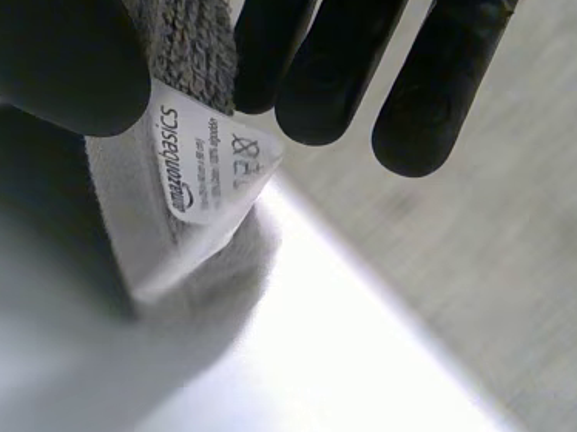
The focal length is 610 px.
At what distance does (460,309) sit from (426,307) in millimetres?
30

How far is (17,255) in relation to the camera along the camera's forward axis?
0.264 meters

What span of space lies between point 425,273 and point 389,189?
3.37 inches

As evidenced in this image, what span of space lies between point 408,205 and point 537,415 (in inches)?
8.20

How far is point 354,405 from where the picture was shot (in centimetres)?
38.4

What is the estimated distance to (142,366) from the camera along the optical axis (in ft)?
0.892

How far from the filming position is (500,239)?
561 mm

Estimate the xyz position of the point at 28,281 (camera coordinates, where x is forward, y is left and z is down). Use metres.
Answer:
(0.258, 0.113, 0.029)

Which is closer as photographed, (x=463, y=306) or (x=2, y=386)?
(x=2, y=386)

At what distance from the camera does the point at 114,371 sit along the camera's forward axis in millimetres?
258

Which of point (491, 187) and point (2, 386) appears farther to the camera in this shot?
point (491, 187)

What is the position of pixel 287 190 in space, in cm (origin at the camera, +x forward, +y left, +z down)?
(63.1, 0.2, -2.7)

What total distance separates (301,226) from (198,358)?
0.284m

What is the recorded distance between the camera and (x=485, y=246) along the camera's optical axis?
567 mm

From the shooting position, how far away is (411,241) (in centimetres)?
59.3

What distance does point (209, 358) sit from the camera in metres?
0.312

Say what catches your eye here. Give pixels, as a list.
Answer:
- white tag [202, 162]

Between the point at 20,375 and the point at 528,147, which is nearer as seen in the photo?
the point at 20,375
